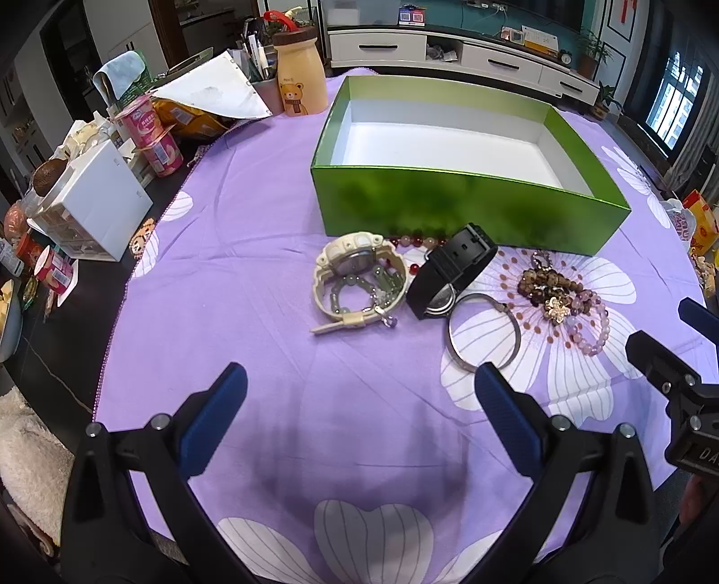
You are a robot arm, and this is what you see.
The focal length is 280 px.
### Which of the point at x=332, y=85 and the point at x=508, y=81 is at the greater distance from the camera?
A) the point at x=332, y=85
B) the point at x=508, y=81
B) the point at x=508, y=81

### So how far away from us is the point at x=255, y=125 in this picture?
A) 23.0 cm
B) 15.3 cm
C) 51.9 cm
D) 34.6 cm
D) 34.6 cm

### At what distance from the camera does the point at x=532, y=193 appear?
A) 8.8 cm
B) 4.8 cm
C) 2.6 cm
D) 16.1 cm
D) 16.1 cm

